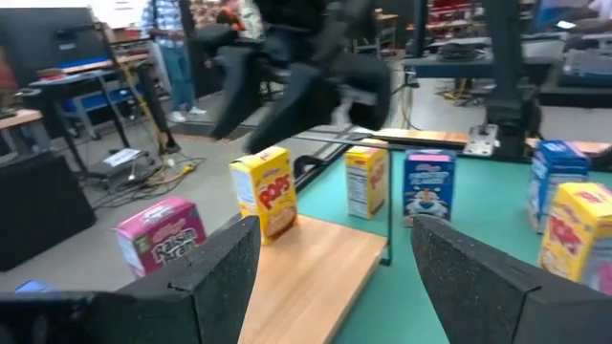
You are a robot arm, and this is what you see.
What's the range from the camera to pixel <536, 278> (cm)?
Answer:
About 6.3cm
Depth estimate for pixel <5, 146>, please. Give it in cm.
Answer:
About 224.5cm
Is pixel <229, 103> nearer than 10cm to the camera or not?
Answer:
No
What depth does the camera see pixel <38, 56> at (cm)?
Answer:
About 290.4cm
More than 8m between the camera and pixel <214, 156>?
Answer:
No
